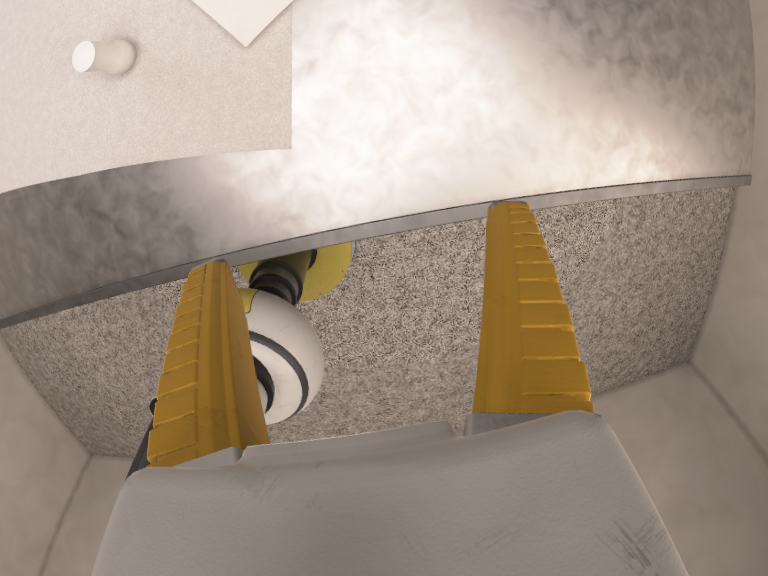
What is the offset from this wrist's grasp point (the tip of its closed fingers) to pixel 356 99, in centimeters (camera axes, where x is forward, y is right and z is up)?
(42.9, -3.7, 32.0)

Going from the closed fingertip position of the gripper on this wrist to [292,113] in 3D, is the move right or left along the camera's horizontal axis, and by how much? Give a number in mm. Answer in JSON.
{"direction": "left", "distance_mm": 153}

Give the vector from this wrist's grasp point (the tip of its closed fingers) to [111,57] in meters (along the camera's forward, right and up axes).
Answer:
(0.267, -0.469, 0.392)

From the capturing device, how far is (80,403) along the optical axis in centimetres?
203.9

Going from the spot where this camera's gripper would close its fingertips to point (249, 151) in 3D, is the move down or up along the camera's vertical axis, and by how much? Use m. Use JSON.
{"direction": "up", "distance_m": 0.241}

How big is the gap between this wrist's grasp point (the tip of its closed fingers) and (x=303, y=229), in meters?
0.577

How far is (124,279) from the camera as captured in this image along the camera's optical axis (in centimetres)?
73.8

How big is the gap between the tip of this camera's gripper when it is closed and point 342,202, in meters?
0.551

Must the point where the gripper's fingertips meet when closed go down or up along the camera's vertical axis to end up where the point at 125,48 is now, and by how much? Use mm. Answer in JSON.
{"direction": "up", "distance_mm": 425}

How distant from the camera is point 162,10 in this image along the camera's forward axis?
1.521ft

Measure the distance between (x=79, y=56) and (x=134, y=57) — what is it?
136 millimetres

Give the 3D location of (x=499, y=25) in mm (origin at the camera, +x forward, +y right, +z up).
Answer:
(532, 211, 479)

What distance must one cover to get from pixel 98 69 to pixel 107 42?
56mm

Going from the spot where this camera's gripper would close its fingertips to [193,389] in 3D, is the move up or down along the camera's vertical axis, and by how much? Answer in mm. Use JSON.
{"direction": "down", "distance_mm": 40}

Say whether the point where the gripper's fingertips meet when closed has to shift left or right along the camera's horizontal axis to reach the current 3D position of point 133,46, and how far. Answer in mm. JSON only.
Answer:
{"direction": "left", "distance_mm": 468}

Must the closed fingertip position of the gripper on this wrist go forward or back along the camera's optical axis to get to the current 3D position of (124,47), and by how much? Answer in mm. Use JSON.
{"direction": "forward", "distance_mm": 288}

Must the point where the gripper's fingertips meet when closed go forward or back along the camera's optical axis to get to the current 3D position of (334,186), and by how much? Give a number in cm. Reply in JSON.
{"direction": "forward", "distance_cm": 50.9}

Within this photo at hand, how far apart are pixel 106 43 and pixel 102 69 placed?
0.160 ft

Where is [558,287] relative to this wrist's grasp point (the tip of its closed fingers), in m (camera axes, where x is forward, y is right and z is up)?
(-0.076, 0.058, -0.015)

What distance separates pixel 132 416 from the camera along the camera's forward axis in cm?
209.8
